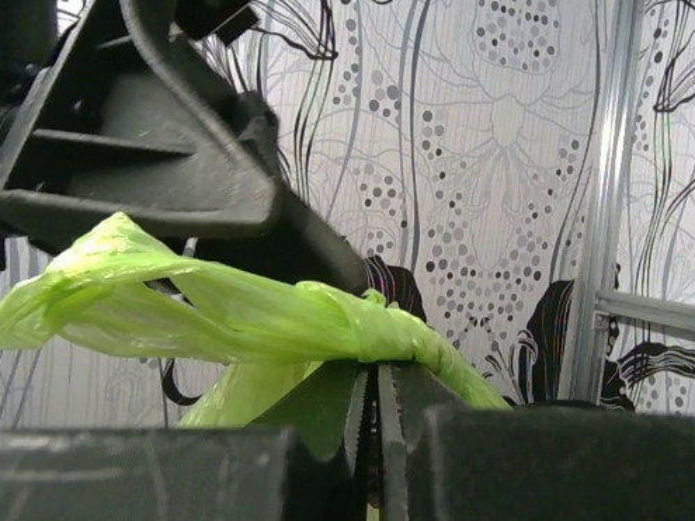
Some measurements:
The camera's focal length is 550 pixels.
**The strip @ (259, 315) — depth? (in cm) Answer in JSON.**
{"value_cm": 10.5}

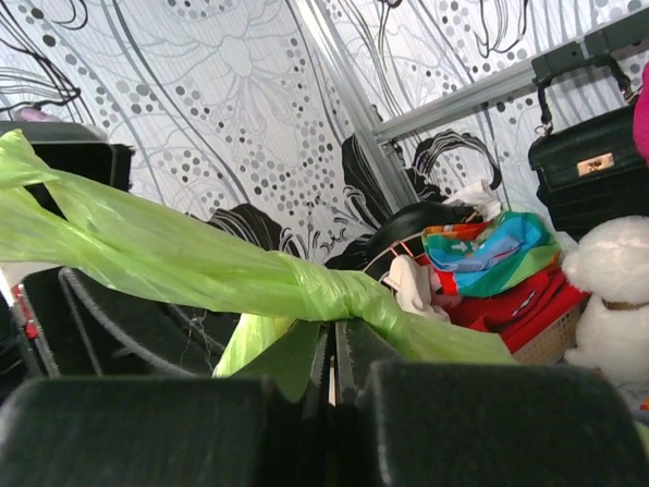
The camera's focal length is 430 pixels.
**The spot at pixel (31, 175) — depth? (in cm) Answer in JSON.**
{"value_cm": 13.1}

